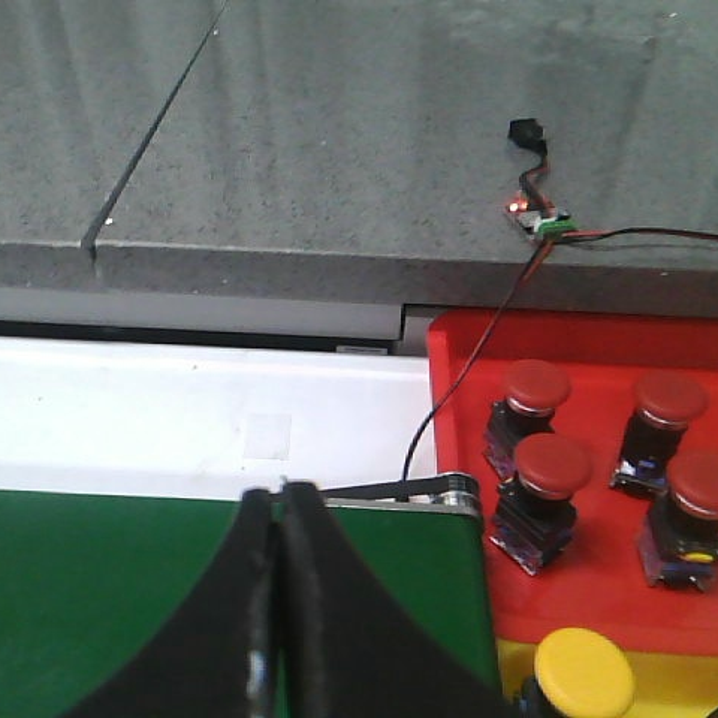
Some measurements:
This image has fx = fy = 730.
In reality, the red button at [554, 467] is 3.6 centimetres wide.
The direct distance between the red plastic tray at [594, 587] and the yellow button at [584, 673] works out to 12.2 centimetres.
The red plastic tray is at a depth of 40.3 centimetres.
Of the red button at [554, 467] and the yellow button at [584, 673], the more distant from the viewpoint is the red button.
